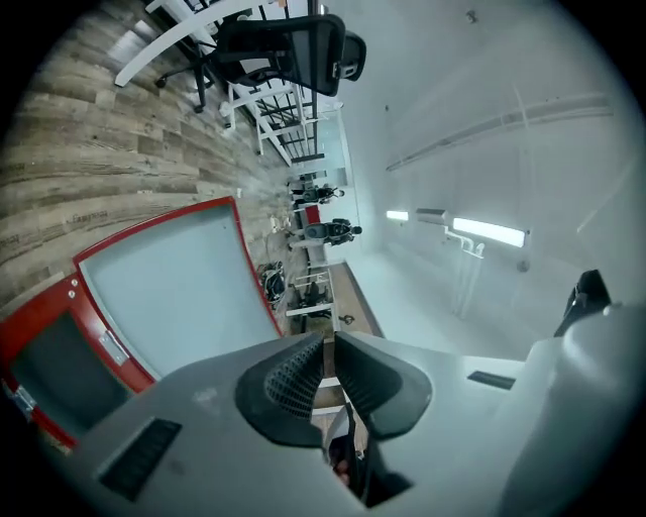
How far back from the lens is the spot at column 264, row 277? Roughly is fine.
approx. 1.6 meters

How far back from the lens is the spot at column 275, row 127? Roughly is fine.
approx. 2.4 meters

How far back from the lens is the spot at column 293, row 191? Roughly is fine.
approx. 4.3 meters

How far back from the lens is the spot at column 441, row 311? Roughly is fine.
approx. 2.3 meters

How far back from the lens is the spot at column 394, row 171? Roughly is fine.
approx. 4.4 meters

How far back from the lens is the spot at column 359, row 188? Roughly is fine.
approx. 5.0 meters

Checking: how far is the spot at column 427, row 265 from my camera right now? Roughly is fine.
approx. 3.4 meters

